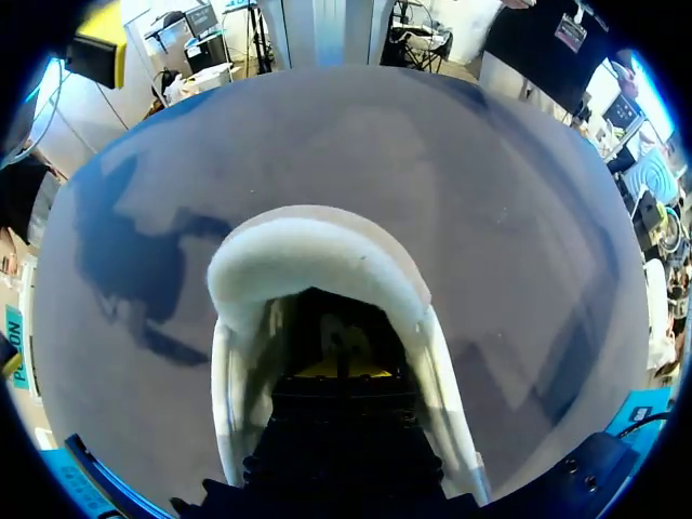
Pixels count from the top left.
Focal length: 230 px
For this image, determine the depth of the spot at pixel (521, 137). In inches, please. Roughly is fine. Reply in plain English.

The spot at pixel (521, 137) lies at roughly 9 inches from the camera.

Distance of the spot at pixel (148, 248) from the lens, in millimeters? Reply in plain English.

Looking through the camera, the spot at pixel (148, 248) is about 162 millimeters away.

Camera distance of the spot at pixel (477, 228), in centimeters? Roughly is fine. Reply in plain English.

The spot at pixel (477, 228) has a depth from the camera of 17 centimeters.

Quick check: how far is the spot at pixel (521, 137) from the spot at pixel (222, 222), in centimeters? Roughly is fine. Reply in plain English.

Between the spot at pixel (521, 137) and the spot at pixel (222, 222), the distance is 40 centimeters.

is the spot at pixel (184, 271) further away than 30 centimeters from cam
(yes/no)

no

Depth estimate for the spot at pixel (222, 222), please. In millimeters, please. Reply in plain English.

The depth of the spot at pixel (222, 222) is 170 millimeters.

